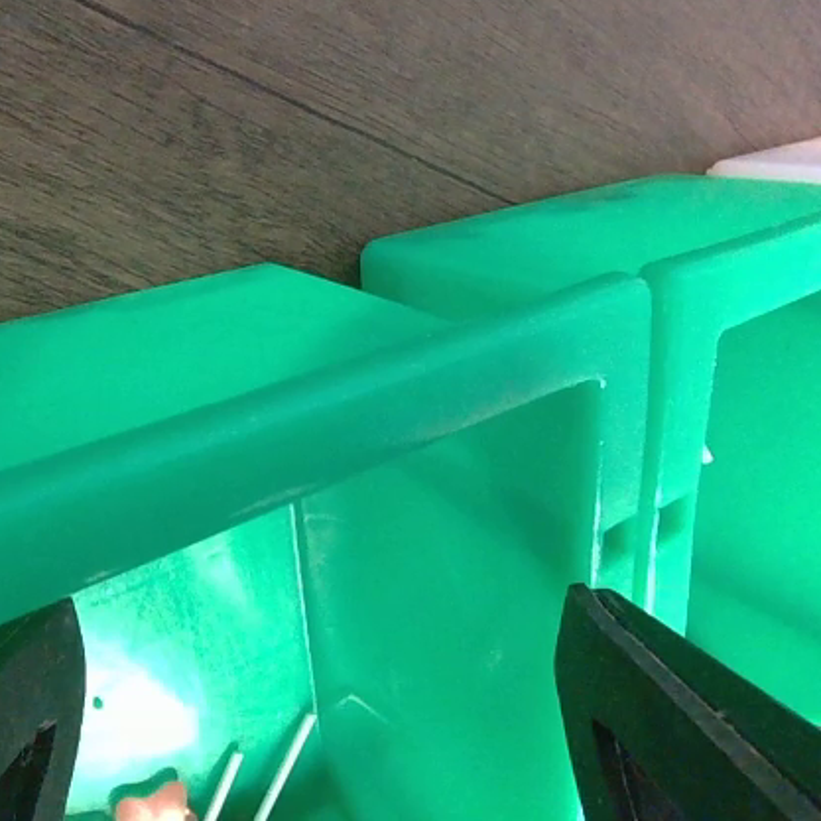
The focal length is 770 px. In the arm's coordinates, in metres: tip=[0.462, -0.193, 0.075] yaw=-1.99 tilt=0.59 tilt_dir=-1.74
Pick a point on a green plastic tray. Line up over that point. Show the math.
Green plastic tray: pixel (302, 495)
Where the gripper would land: (138, 458)
Error right in the image ≈ -0.010 m, after correcting for the viewing angle (in raw pixels, the point is right of the landing spot)
Error up in the image ≈ 0.028 m, after correcting for the viewing angle (in raw pixels, the point is below the landing spot)
Image right, in the arm's axes = (cos(yaw), sin(yaw)) = (cos(-1.99), sin(-1.99)) = (-0.407, -0.913)
Image up, in the arm's axes = (-sin(yaw), cos(yaw)) = (0.913, -0.407)
Move = error right · image right + error up · image up = -0.010 · (-0.407, -0.913) + 0.028 · (0.913, -0.407) = (0.030, -0.002) m
Goal = tip + move = (0.462, -0.193) + (0.030, -0.002) = (0.492, -0.195) m
Length of the move = √(0.030² + (-0.002)²) = 0.030 m
Already lined up (within 0.02 m)? 0.030 ≥ 0.02, so no
